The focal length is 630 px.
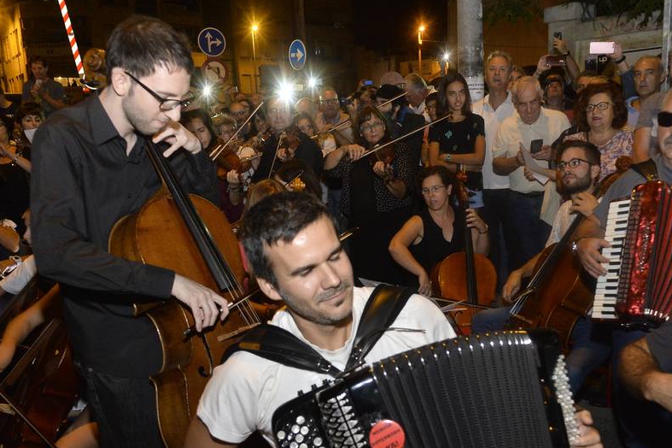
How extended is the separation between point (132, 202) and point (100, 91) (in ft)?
1.57

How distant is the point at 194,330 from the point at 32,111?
733 centimetres

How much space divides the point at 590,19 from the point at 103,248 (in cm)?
1232

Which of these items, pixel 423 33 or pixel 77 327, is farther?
pixel 423 33

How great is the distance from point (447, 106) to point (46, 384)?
15.8ft

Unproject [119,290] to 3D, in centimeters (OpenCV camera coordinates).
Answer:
(-81, 25, 247)

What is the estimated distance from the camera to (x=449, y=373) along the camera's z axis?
6.18 feet

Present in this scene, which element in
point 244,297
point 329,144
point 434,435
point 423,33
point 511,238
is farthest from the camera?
point 423,33

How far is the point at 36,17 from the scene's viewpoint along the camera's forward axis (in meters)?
41.8

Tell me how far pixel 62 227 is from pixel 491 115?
17.8 ft

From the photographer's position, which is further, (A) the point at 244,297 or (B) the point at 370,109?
(B) the point at 370,109

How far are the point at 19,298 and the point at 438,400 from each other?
12.5 ft

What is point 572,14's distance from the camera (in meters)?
12.7

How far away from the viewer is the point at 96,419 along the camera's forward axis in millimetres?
2845

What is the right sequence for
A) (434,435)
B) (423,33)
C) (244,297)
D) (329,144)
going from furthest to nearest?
(423,33) → (329,144) → (244,297) → (434,435)

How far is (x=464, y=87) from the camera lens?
6779mm

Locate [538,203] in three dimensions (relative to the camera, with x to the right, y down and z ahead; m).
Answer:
(2.08, -0.21, 6.34)

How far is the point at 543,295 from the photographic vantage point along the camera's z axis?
4246 millimetres

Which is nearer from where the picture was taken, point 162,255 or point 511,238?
point 162,255

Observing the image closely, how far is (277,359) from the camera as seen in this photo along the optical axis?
6.99 feet

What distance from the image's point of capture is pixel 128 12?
131ft

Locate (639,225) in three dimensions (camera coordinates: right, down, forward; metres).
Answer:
(1.43, 0.00, 2.85)

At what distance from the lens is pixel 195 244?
9.78 feet
